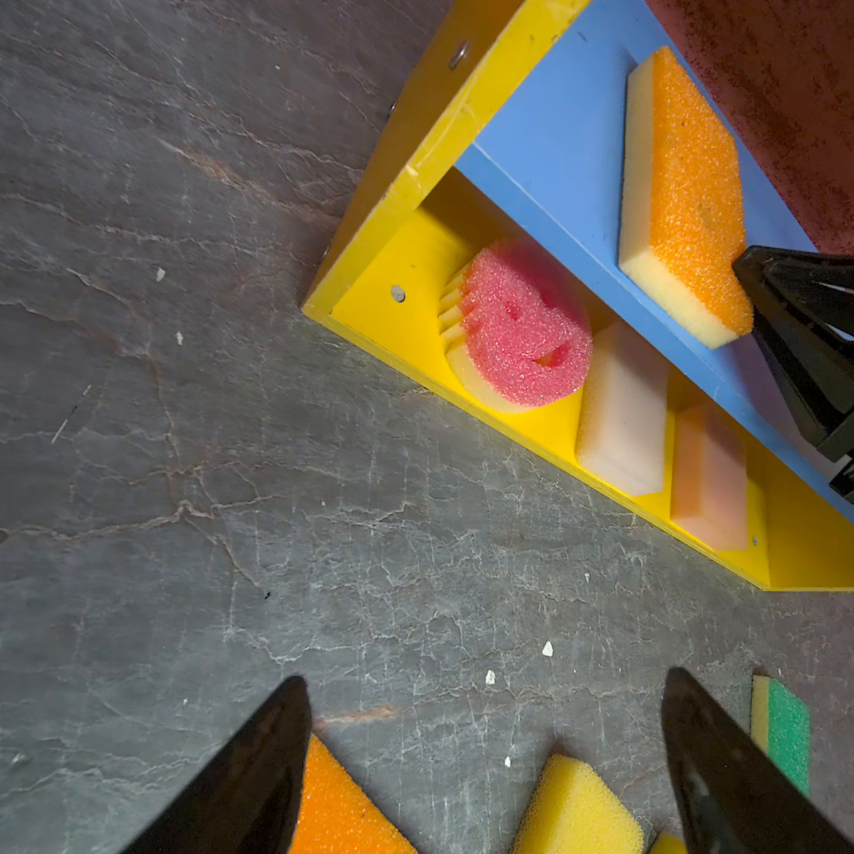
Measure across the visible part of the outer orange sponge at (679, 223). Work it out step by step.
True size ≈ 12.5 cm
Edges: (663, 48), (690, 332)
Size in pixels = sqrt((690 - 663)^2 + (332 - 48)^2) = 285 px
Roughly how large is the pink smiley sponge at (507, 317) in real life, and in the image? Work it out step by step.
True size ≈ 9.2 cm
Edges: (477, 254), (548, 402)
Size in pixels = sqrt((548 - 477)^2 + (402 - 254)^2) = 164 px
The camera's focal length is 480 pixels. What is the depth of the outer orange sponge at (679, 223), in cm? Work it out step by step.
Depth = focal length * true size / size in pixels = 480 * 12.5 / 285 = 21.1 cm
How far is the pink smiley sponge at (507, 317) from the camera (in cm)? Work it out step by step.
Depth = focal length * true size / size in pixels = 480 * 9.2 / 164 = 26.9 cm
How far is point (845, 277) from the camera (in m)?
0.20
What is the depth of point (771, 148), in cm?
51.5
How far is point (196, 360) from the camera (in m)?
0.22
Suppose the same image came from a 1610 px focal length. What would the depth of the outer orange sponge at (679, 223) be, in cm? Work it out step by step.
Depth = focal length * true size / size in pixels = 1610 * 12.5 / 285 = 70.6 cm
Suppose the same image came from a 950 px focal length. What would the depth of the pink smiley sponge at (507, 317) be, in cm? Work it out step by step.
Depth = focal length * true size / size in pixels = 950 * 9.2 / 164 = 53.3 cm
